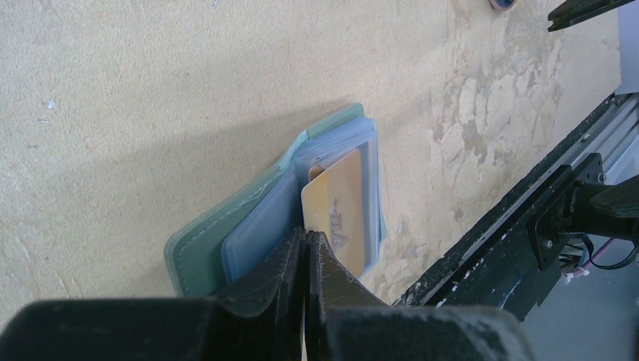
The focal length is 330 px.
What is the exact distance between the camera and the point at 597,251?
459 mm

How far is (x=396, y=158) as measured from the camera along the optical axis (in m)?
0.250

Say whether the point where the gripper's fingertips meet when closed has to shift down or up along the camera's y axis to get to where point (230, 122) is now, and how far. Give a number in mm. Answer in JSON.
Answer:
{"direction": "up", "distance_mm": 57}

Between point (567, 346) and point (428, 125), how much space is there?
1.369ft

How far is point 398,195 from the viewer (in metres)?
0.255

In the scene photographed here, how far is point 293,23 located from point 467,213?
0.230 metres

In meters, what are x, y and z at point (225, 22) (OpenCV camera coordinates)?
(-0.052, -0.085, 0.172)

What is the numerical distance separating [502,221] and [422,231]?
131 mm

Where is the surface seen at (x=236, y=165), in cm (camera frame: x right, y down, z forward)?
(-4.9, -0.9, 18.2)

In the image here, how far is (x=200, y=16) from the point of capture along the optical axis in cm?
16.5

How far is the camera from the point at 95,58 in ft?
0.468

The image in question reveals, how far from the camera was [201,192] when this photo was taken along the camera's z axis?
173 millimetres

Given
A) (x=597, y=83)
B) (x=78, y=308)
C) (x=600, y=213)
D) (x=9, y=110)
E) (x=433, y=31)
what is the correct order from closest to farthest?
(x=78, y=308) < (x=9, y=110) < (x=433, y=31) < (x=600, y=213) < (x=597, y=83)

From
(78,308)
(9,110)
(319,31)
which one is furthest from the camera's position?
(319,31)

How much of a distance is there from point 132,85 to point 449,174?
24.7 centimetres

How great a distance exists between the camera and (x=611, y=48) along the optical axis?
47.8 centimetres

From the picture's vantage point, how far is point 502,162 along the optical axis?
1.104ft

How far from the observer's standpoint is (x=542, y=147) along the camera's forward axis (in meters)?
0.384

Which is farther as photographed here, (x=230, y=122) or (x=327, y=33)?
(x=327, y=33)

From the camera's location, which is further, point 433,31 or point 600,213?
point 600,213

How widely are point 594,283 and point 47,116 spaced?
26.28 inches

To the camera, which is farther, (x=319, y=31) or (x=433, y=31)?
(x=433, y=31)

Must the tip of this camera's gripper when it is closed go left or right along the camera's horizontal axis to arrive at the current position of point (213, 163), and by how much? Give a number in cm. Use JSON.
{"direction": "left", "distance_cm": 5.2}

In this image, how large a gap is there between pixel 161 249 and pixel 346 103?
142mm

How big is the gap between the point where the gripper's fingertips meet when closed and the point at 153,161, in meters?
0.084

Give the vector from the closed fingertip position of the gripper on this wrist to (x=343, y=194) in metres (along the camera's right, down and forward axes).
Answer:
(0.017, -0.018, 0.017)

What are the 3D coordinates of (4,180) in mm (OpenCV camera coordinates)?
(-128, -1, 130)
